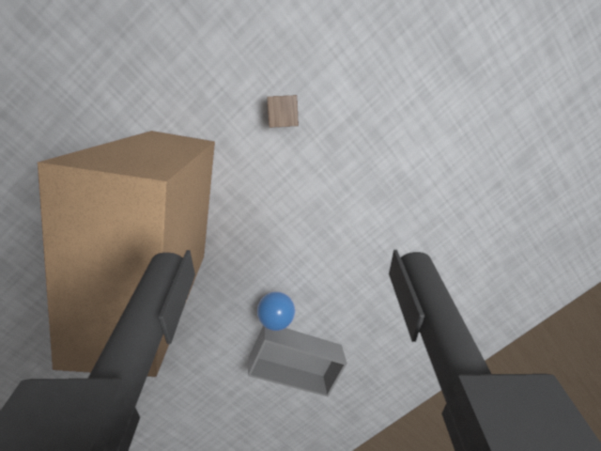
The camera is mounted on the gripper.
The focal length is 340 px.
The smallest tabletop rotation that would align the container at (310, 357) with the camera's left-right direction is 23 deg.
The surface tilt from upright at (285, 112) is 90 deg.
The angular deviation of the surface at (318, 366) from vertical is 90 deg.
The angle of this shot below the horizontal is 69 deg.
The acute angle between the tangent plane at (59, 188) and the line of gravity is 90 deg.
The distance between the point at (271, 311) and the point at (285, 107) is 0.207 m.
